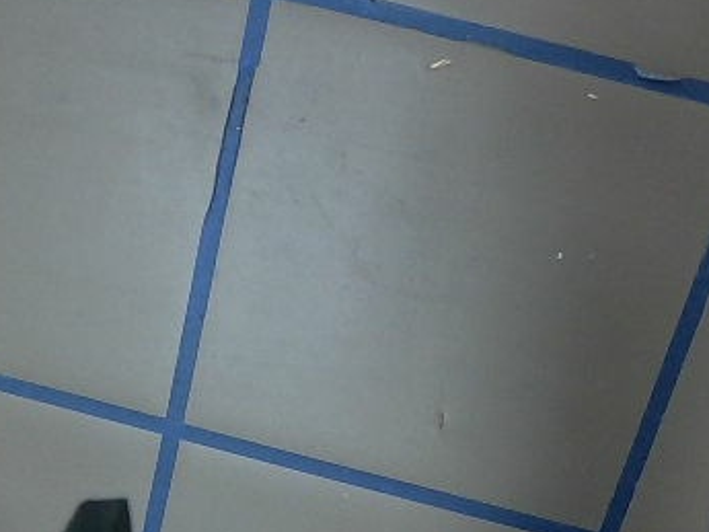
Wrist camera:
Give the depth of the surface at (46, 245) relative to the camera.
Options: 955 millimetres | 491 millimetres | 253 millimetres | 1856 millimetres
491 millimetres
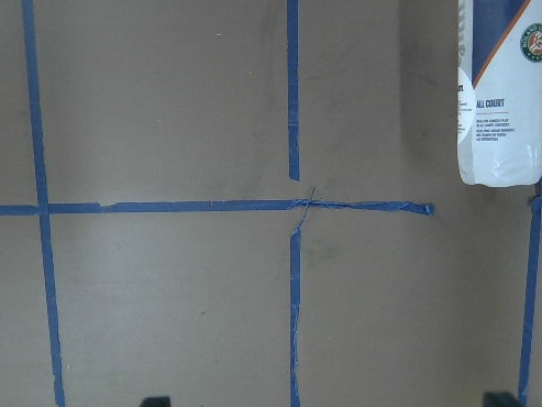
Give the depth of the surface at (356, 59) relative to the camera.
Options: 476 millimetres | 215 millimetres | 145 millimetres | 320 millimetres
476 millimetres
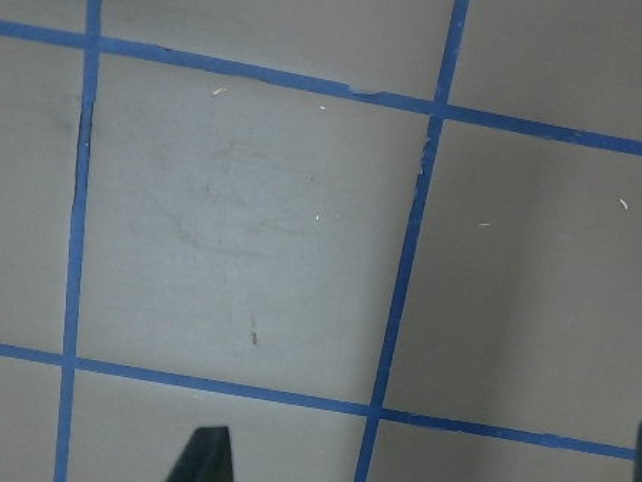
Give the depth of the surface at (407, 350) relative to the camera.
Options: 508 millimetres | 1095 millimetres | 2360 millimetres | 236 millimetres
508 millimetres
